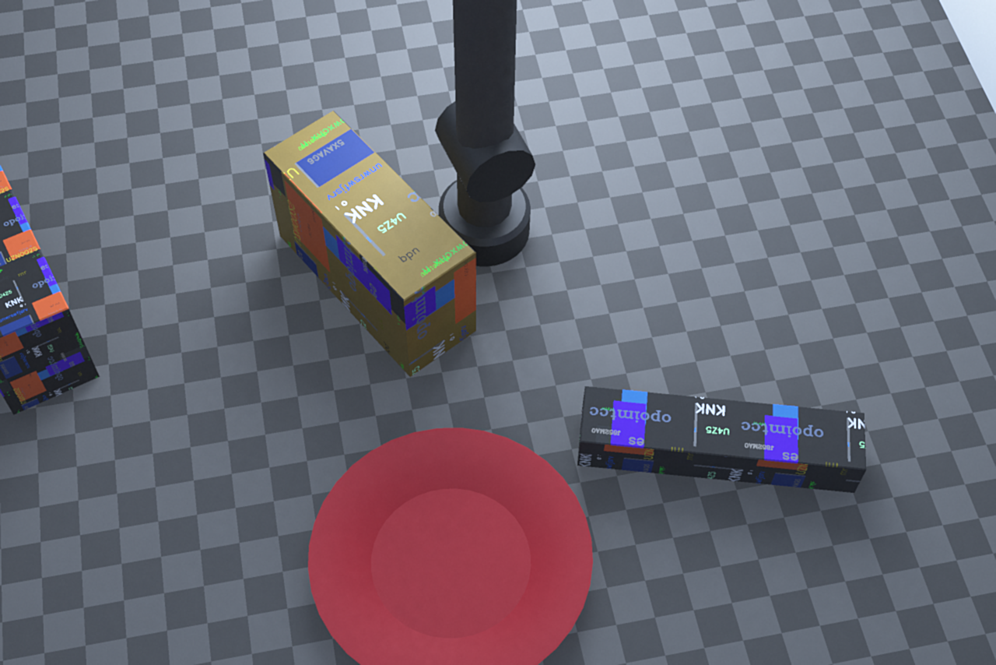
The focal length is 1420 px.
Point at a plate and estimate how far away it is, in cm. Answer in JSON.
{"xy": [450, 553], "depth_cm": 97.2}
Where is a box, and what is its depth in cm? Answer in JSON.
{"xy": [722, 439], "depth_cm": 98.2}
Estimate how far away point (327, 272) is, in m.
1.066
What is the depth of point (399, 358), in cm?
104.3
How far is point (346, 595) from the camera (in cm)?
94.7
